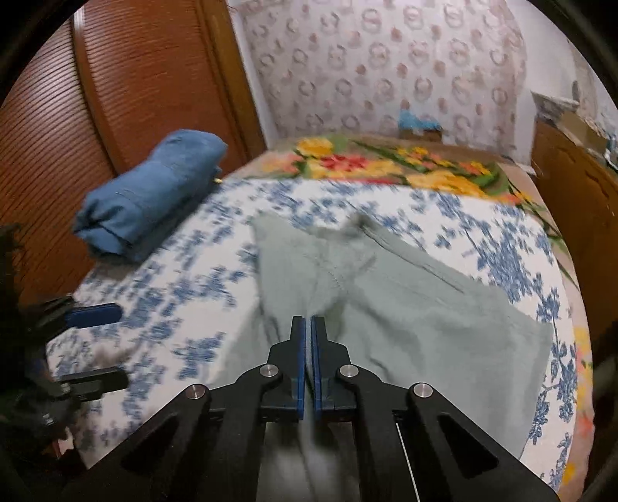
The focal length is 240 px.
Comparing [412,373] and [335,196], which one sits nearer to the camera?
[412,373]

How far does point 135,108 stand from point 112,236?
0.802 meters

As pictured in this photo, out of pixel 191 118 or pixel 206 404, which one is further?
pixel 191 118

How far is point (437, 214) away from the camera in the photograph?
27.1 centimetres

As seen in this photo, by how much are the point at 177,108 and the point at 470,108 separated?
190.3 cm

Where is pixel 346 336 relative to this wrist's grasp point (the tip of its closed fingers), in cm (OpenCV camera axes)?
(2.7, 1.7, 3.8)

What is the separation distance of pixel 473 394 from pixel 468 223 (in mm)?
213

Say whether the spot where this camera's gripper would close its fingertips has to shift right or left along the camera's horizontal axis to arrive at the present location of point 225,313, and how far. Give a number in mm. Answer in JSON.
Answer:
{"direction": "left", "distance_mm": 81}

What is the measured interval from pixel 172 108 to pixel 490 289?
1.201 metres

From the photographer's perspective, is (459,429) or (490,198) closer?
(459,429)

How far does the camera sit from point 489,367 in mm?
127

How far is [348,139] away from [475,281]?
1.305m

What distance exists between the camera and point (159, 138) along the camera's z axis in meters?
0.760

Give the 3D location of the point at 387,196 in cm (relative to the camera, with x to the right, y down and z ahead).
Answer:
(11.5, -9.6, 31.9)

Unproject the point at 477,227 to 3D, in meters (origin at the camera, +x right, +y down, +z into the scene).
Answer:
(0.212, -0.045, 0.241)

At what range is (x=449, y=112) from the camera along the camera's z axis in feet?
4.269

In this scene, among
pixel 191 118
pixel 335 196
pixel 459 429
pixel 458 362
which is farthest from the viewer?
pixel 191 118

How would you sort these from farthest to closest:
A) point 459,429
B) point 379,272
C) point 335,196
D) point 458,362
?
point 335,196
point 379,272
point 458,362
point 459,429

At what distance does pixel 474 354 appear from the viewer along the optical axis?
0.138 m

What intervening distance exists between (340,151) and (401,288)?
1.128m

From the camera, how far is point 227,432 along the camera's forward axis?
52 mm

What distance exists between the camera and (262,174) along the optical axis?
1.057m

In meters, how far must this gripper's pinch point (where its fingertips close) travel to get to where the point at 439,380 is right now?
0.100

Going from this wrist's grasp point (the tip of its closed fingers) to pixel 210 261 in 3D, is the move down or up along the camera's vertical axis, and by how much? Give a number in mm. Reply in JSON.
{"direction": "up", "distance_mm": 39}

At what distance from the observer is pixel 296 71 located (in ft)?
5.000

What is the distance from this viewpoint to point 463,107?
1.210 metres

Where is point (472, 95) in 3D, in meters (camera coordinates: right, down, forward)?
(1.216, -1.241, 1.103)
